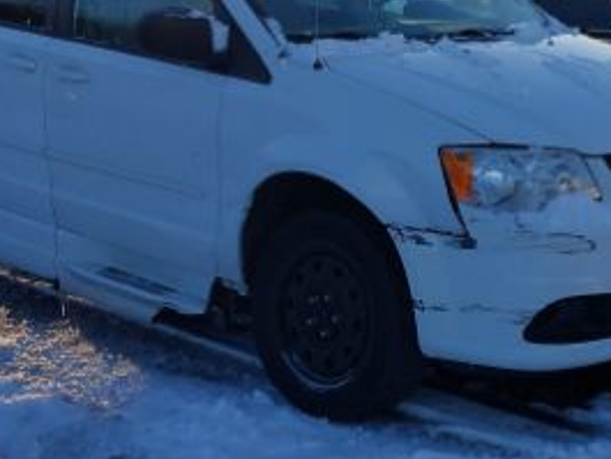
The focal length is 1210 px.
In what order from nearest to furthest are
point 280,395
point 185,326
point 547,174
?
1. point 547,174
2. point 280,395
3. point 185,326

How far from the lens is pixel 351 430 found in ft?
13.7

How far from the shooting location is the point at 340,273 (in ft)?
13.5

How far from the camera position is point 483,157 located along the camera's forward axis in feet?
12.4

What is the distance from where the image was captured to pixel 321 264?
4153mm

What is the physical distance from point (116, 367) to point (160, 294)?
15.9 inches

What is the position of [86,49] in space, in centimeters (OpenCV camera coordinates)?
(-89, -73, 494)

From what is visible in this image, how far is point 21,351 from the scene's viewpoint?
5.20 meters

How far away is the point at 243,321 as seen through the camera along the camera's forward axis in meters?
5.15

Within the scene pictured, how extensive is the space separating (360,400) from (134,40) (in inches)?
66.5

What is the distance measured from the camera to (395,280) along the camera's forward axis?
3956 mm

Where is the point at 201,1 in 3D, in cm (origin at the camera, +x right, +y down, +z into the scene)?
(-39, -86, 457)

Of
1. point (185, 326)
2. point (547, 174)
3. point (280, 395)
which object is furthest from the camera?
point (185, 326)

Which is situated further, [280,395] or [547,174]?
[280,395]

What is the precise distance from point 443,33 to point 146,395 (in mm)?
1791

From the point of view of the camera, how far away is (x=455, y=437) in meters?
4.11

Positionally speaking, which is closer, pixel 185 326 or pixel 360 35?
pixel 360 35

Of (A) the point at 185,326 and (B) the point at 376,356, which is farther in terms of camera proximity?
(A) the point at 185,326

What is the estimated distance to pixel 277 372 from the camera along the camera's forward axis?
14.4 ft

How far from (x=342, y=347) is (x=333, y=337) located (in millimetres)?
48

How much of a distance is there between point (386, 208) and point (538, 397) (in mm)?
1030

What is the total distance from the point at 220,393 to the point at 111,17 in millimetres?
1556

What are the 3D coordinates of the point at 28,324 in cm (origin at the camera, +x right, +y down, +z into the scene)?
(-123, 41, 558)
